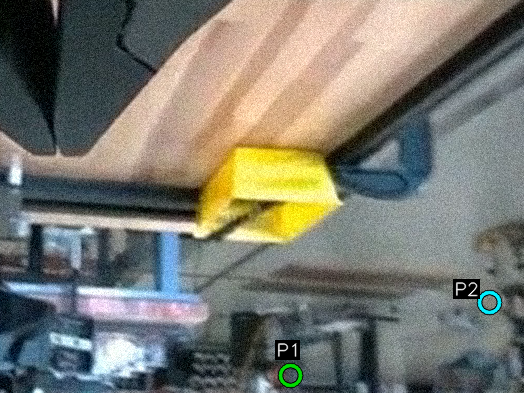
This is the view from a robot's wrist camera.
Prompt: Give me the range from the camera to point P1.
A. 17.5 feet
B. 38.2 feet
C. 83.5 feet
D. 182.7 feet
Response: A.

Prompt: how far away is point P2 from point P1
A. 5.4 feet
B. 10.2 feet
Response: A.

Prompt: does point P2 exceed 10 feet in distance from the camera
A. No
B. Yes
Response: B.

